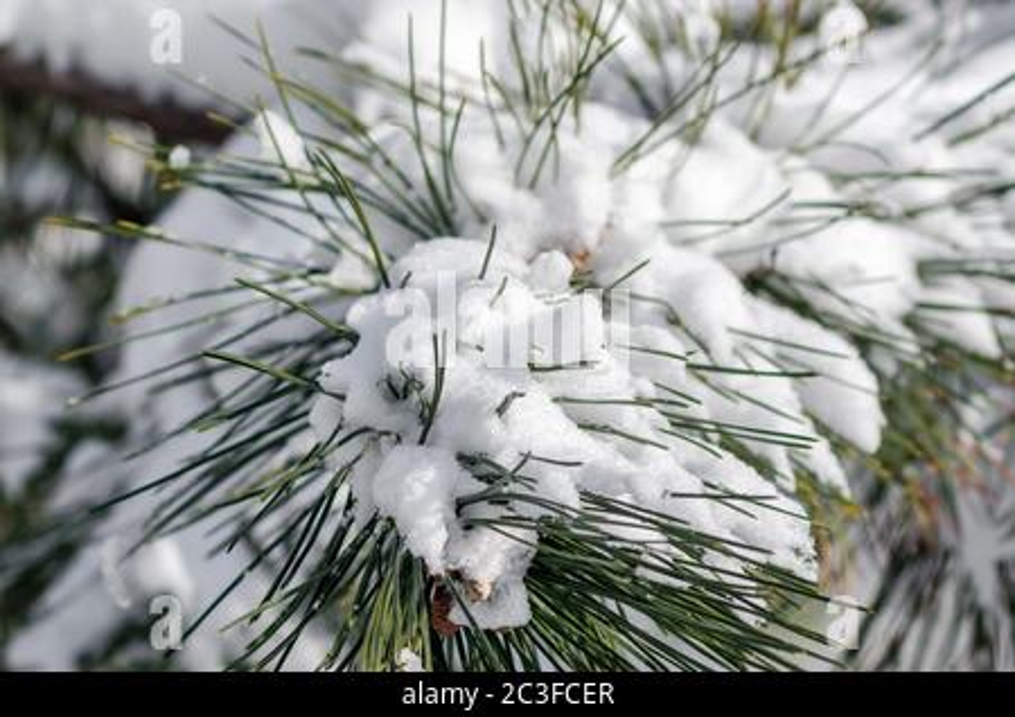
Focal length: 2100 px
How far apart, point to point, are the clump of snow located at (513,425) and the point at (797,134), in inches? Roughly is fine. roughly 7 in
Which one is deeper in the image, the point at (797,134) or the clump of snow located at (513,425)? the point at (797,134)
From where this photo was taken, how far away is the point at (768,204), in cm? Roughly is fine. roughly 60 cm
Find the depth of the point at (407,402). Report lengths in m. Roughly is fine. roughly 0.51 m
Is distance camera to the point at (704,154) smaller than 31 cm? nope
